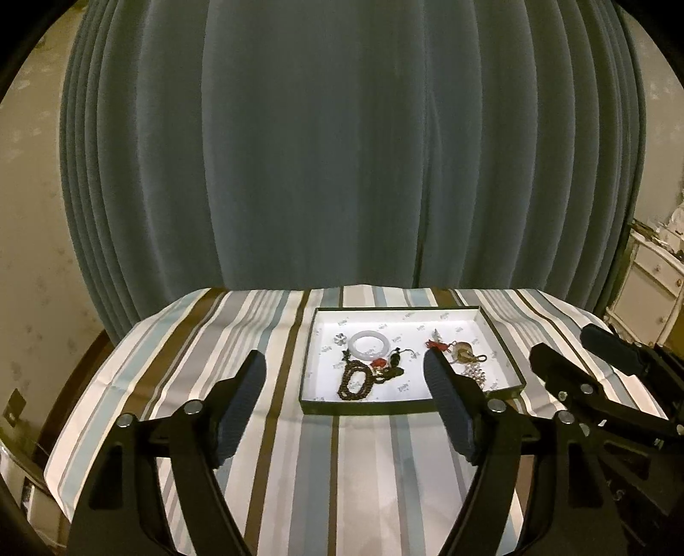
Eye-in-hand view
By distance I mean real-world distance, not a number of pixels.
[request] Report the point-to-point distance between the point at (468,143) and the point at (232,164).
[reply] approximately 0.71 metres
[request] Any tablecloth in view?
[reply] yep
